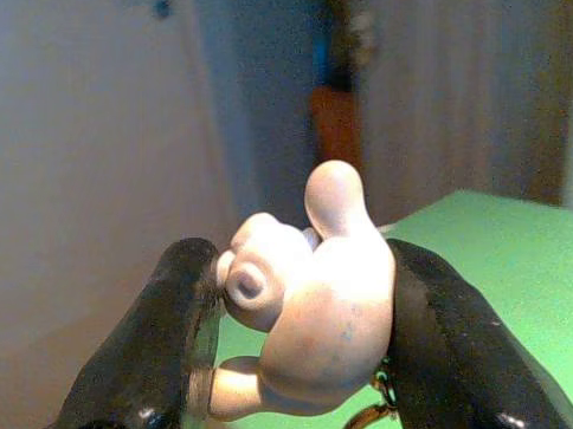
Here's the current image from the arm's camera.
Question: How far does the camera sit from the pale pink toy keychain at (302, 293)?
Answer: About 8.1cm

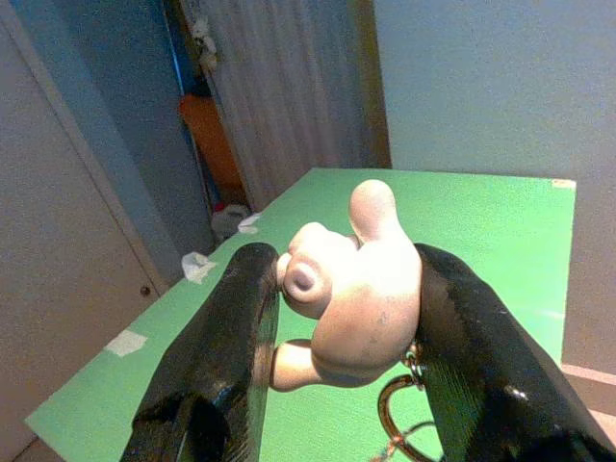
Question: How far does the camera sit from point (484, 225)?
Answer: About 52.2cm

